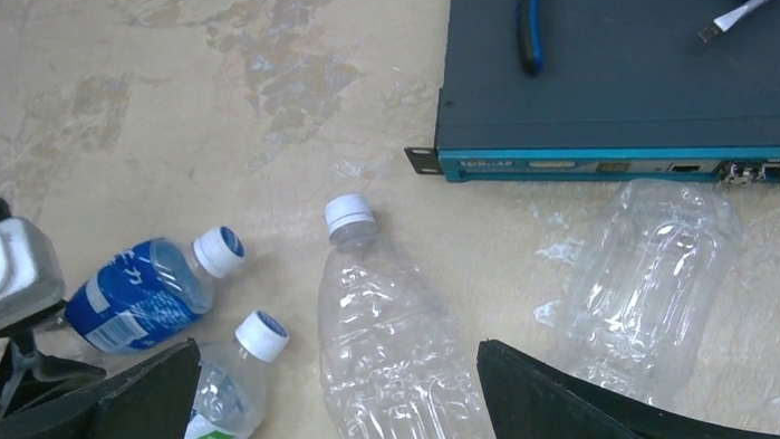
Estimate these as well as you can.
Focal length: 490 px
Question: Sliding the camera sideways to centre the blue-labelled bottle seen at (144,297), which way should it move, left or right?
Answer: left

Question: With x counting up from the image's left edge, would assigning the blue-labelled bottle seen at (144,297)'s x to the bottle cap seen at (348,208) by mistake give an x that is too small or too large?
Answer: too small

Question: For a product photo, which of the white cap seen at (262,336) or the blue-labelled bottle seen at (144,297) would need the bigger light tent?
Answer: the blue-labelled bottle

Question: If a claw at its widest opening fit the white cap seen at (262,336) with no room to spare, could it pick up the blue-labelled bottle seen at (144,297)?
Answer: no

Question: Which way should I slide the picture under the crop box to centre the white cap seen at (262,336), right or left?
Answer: right

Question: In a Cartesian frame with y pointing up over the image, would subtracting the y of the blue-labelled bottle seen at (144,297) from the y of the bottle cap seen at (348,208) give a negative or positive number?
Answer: positive

